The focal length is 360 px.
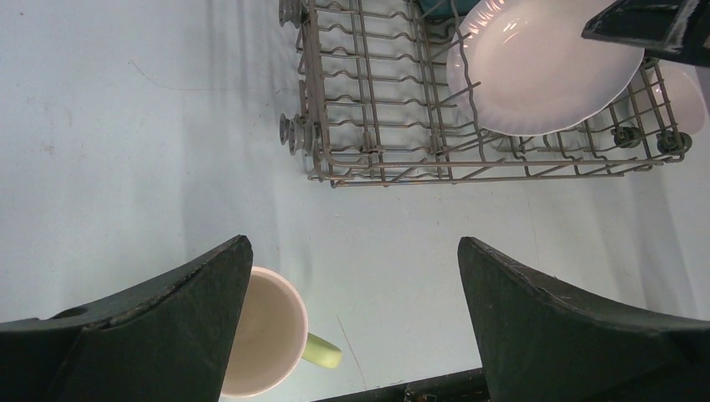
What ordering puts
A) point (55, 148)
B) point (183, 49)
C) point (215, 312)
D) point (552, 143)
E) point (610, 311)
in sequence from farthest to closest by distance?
point (552, 143), point (183, 49), point (55, 148), point (215, 312), point (610, 311)

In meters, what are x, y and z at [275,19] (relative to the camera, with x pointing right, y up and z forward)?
(-0.091, 0.202, 0.397)

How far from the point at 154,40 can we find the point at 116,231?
0.623 ft

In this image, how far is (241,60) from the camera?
375 millimetres

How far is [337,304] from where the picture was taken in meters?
0.35

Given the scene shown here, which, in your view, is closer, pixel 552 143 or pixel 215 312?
pixel 215 312

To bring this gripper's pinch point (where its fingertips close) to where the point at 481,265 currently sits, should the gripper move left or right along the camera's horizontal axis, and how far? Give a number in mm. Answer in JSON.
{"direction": "right", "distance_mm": 44}

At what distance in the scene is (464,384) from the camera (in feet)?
1.24

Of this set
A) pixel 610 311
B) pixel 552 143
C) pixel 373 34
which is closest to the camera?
pixel 610 311

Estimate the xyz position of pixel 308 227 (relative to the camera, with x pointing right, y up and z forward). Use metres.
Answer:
(-0.049, -0.026, 0.362)

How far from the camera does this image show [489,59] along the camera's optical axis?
38.5 centimetres

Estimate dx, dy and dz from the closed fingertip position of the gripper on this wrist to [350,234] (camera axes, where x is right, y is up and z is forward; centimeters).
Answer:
(-0.5, -1.6, 22.4)

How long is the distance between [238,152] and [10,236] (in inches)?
7.50

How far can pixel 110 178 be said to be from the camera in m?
0.32

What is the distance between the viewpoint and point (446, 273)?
399mm

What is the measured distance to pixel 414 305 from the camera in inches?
14.93

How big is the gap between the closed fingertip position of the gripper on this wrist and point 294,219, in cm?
21.8

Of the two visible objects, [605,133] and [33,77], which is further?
[605,133]

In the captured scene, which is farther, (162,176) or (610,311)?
(162,176)

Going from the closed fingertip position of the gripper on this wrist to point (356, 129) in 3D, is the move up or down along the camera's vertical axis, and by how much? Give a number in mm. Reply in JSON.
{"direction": "up", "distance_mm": 98}

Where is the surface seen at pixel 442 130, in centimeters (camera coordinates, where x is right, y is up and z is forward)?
(10.2, 8.6, 43.1)

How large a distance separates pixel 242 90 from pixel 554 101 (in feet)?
1.04

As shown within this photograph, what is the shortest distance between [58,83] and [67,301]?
191mm

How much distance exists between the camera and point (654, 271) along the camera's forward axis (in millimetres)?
499

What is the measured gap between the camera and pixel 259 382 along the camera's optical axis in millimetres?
232

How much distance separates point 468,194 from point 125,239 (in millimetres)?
357

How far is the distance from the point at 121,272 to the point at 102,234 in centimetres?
3.6
